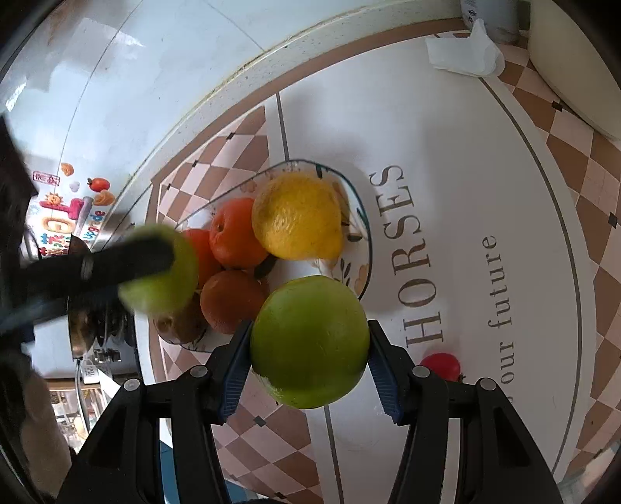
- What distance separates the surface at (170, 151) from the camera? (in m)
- 0.348 m
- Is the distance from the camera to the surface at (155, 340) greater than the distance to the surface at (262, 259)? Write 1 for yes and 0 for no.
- 1
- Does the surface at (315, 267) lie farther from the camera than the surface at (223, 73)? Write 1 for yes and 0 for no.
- 0
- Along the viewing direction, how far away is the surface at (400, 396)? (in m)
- 0.063 m
